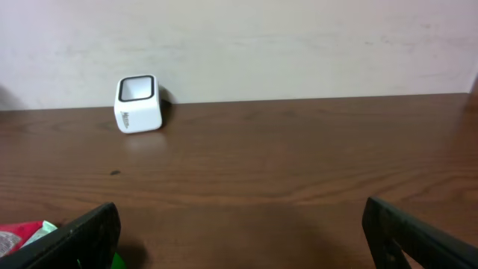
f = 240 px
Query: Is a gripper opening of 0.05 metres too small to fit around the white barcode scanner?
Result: Yes
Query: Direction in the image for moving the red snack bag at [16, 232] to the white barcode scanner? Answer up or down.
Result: up
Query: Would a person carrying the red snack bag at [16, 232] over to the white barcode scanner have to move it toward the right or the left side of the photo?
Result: right
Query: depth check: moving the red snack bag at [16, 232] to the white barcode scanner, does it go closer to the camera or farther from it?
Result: farther
